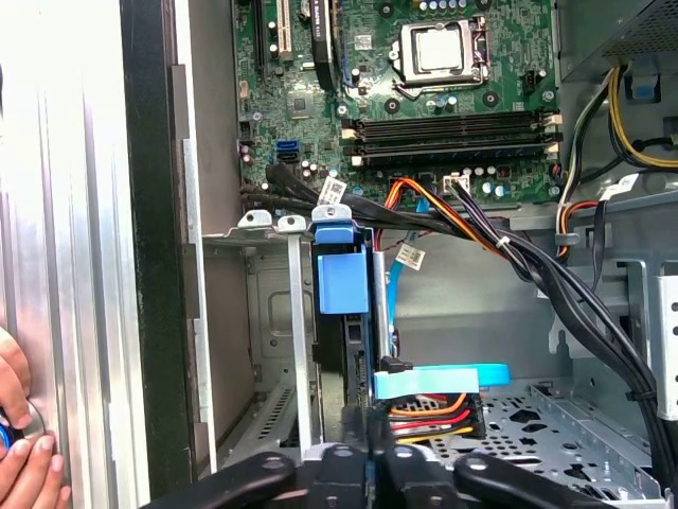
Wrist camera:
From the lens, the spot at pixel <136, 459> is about 356 millimeters away.
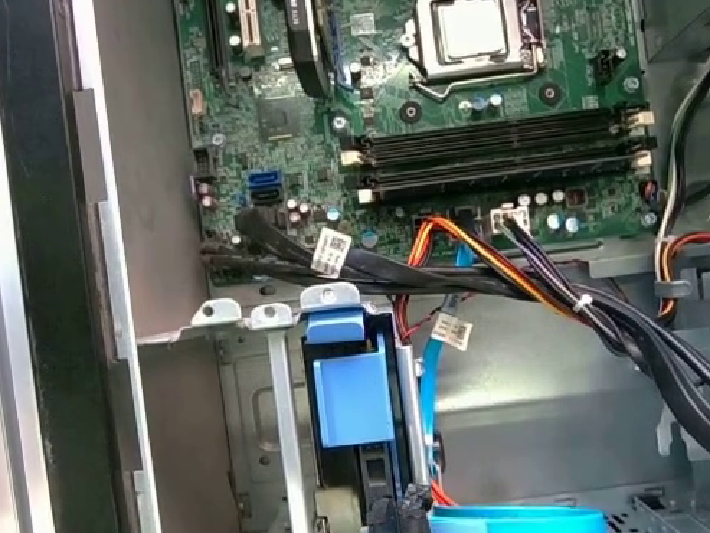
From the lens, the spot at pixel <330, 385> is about 166 millimeters away.
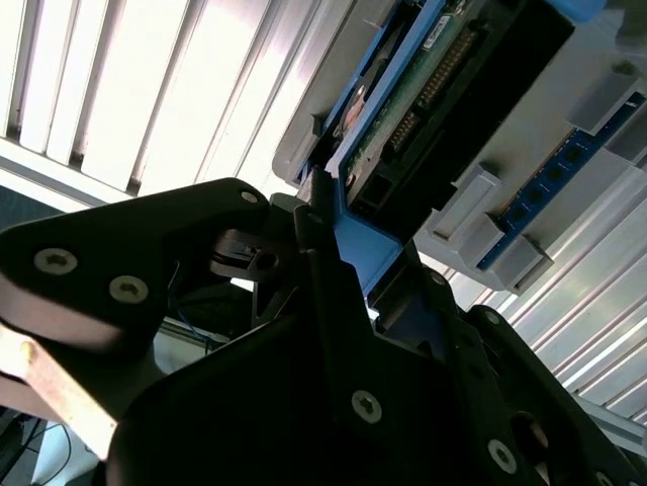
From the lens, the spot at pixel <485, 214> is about 280 millimeters away.
